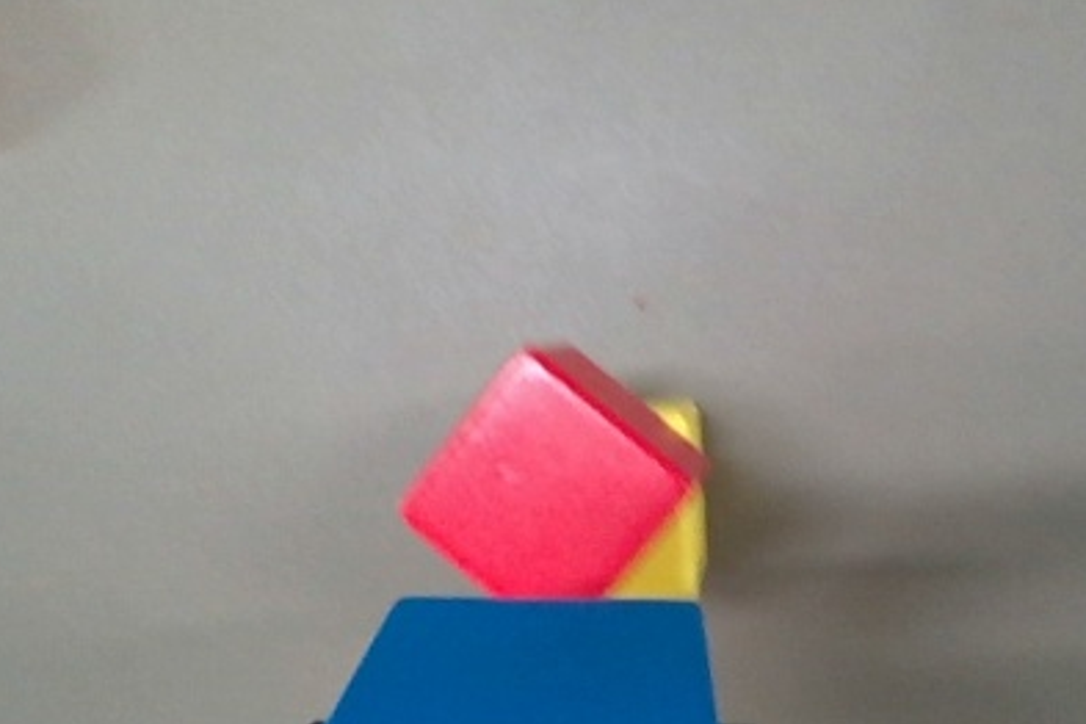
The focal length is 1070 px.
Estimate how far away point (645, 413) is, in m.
0.256
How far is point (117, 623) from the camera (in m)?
0.359
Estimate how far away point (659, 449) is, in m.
0.222
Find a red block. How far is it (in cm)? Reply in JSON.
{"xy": [562, 473], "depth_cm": 21.9}
